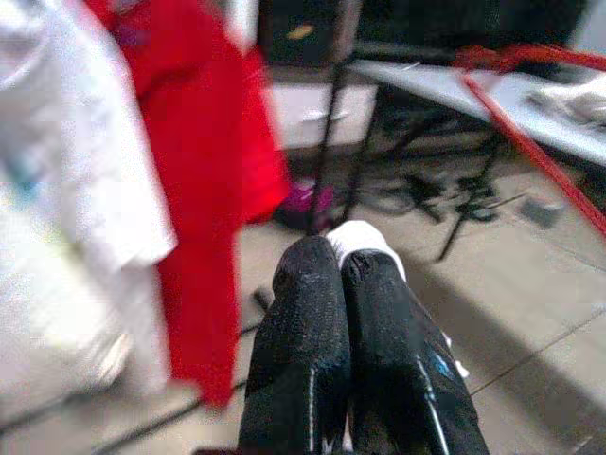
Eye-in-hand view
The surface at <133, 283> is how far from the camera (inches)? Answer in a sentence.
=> The surface at <133, 283> sits 20.3 in from the camera.
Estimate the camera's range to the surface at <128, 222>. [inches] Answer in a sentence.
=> Relative to the camera, the surface at <128, 222> sits at a depth of 17.1 in.
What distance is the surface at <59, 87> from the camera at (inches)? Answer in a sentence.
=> From where the picture was taken, the surface at <59, 87> is about 15.8 in away.
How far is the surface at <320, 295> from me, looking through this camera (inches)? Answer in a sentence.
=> Judging by eye, the surface at <320, 295> is 2.6 in from the camera.
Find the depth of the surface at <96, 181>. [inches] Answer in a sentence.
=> From the viewpoint of this photo, the surface at <96, 181> is 16.8 in away.
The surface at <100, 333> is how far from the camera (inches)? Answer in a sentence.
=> From the lens, the surface at <100, 333> is about 16.3 in away.
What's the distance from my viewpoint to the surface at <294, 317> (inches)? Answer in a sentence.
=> Judging by eye, the surface at <294, 317> is 2.5 in from the camera.
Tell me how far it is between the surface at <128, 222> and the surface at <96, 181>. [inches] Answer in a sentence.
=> The segment joining the surface at <128, 222> and the surface at <96, 181> has a length of 2.2 in.
